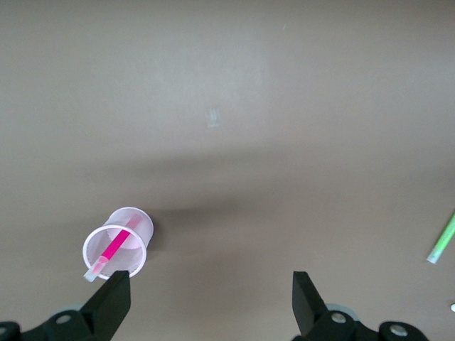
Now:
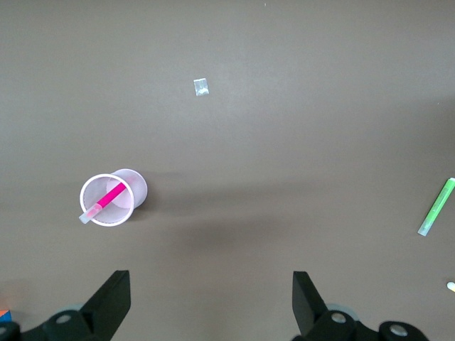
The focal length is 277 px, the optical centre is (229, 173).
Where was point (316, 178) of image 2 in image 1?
[332, 210]
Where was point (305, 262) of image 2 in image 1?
hidden
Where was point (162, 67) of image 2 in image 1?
[169, 95]
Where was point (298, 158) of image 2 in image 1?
[315, 191]
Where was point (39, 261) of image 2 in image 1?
[31, 308]
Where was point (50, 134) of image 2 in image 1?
[38, 171]
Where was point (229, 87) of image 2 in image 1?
[243, 117]
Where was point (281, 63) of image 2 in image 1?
[299, 92]
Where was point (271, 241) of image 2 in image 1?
[285, 274]
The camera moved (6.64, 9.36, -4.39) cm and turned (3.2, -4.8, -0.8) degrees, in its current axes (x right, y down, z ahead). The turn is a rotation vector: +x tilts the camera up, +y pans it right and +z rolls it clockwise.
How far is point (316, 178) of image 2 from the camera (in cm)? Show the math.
Same point in image 1: (332, 210)
Lens distortion: small
Corrected for the turn = (332, 210) rotated by (-3.2, 4.8, 0.8) degrees = (360, 229)
Parallax in y = 229 - 178 = 51 px
Pixels from centre = 229 - 173 = 56 px
Depth = (focal length · move down - pixels from centre · move ahead) / parallax = (277 · 9.36 - 56 · (-4.39)) / 51 = (2592.72 - (-245.84)) / 51 = 2838.56 / 51 = 55.7 cm
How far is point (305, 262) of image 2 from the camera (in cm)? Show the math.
Same point in image 1: hidden, so can't triangulate
Estimated depth ≈ 58.0 cm
